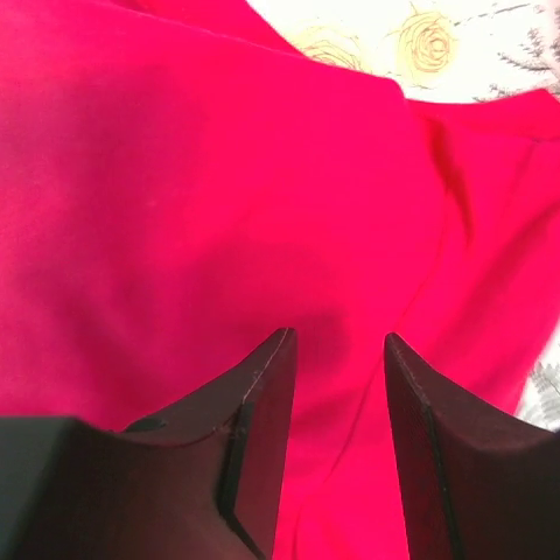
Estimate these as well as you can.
the red cloth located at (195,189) along-axis distance ahead of gripper: 3 centimetres
the red cloth side-to-side offset from the gripper axis: 4 centimetres left
